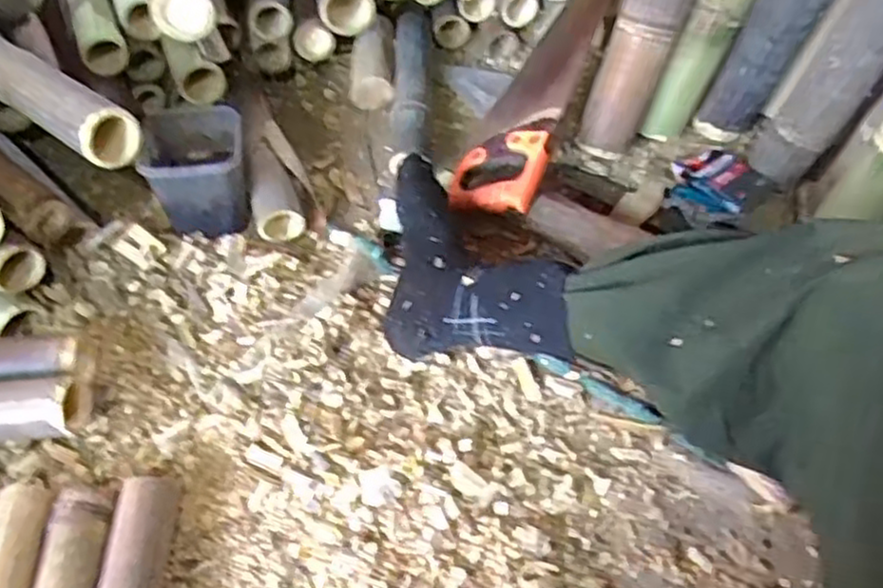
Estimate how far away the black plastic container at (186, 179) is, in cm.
90.9
